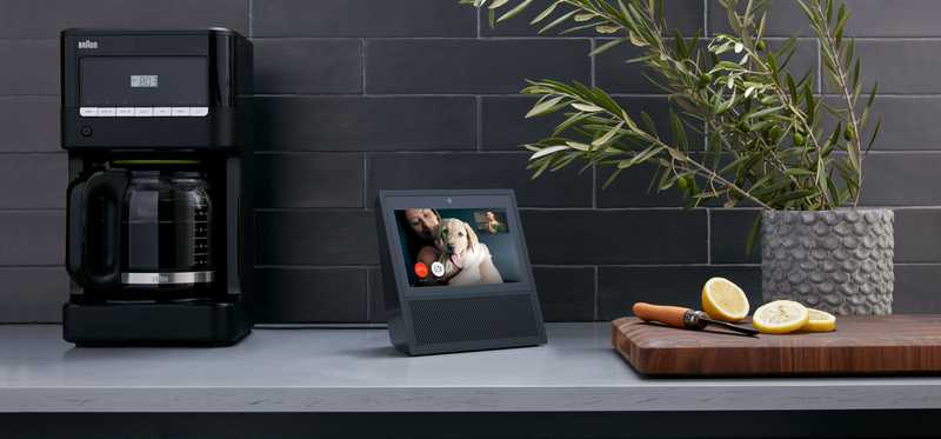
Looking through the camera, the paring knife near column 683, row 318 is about 145.7 centimetres away.
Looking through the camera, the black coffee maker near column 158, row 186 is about 155.3 centimetres away.
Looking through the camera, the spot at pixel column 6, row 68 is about 179.0 centimetres away.
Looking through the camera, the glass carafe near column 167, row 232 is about 154.4 centimetres away.
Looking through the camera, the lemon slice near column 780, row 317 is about 143.4 centimetres away.
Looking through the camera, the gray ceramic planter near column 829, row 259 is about 157.1 centimetres away.
